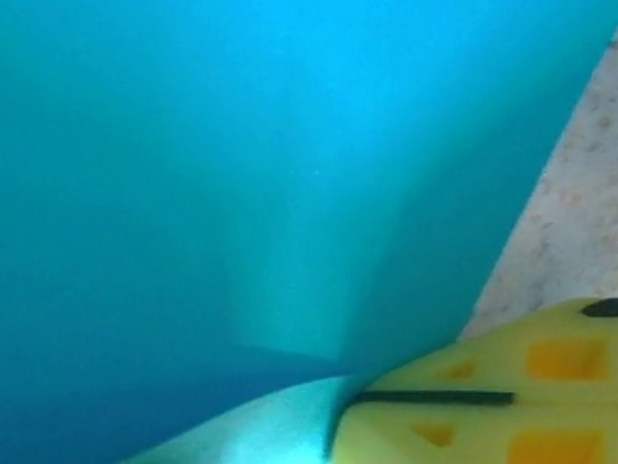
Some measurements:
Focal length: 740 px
1. Work out how far the paper sheet at (179, 110) is from the camera's viewpoint. In centimetres, please. Return JSON.
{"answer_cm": 6.8}
2. What's the camera's distance to the spot at (471, 102), in centimetres? Return JSON.
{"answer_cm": 9.4}
3. Length of the straight line joining the spot at (551, 280) and the paper sheet at (179, 110), in centimetres? Return JSON.
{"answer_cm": 8.1}
4. Distance of the spot at (243, 165) from camera < 10 centimeters? Return JSON.
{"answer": true}
5. Can you tell me which is farther away, the spot at (208, 406) or the spot at (551, 280)? Return JSON.
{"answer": "spot at (551, 280)"}
